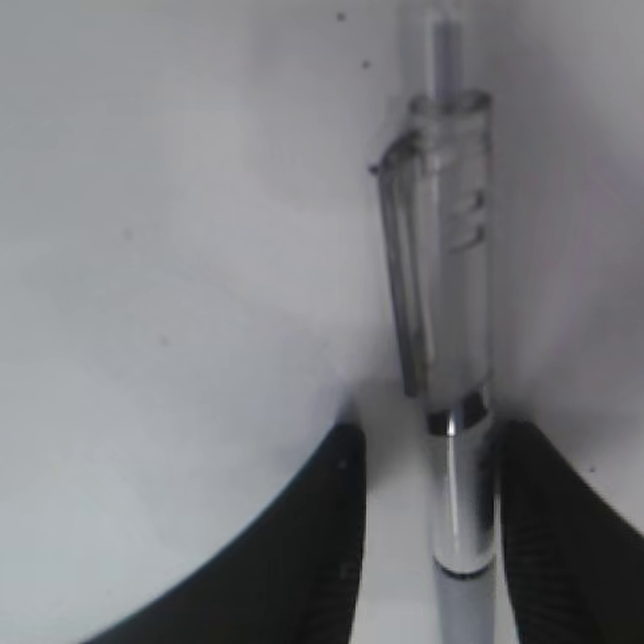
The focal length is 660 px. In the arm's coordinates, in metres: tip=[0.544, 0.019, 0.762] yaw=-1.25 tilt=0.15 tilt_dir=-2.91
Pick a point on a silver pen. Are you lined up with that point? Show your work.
Silver pen: at (435, 171)
Going straight down, the gripper lands at: (433, 474)
Offset right in the image ≈ 0.000 m
Offset up in the image ≈ 0.060 m
Image right, in the arm's axes = (cos(yaw), sin(yaw)) = (cos(-1.25), sin(-1.25)) = (0.315, -0.949)
Image up, in the arm's axes = (-sin(yaw), cos(yaw)) = (0.949, 0.315)
Move = offset right × image right + offset up × image up = 0.000 × (0.315, -0.949) + 0.060 × (0.949, 0.315) = (0.057, 0.019) m
New position = tip + move = (0.544, 0.019) + (0.057, 0.019) = (0.601, 0.038) m
Length of the move = √(0.057² + 0.019²) = 0.060 m
Lined up (within 0.02 m)? 0.060 ≥ 0.02, so no
